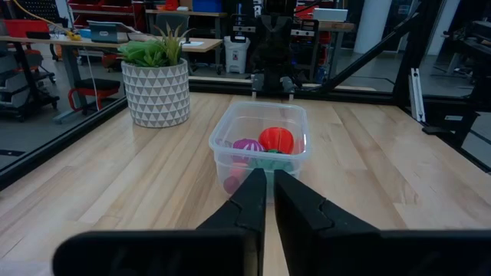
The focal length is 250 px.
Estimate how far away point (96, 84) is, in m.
2.740
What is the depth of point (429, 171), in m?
0.424
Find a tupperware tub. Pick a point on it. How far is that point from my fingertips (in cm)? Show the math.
Where the fingertips would meet: at (270, 183), depth ~ 11.0 cm
Tupperware tub: at (249, 116), depth ~ 44.4 cm
Ahead = object depth - fingertip depth = 44.4 - 11.0 = 33.4 cm
Right of the fingertips ~ -0.6 cm
Down from the fingertips ~ -6.2 cm
Distance = sqrt(ahead**2 + right**2 + down**2) = sqrt(33.4**2 + (-0.6)**2 + (-6.2)**2) = 34.0 cm
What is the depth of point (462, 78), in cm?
448.6
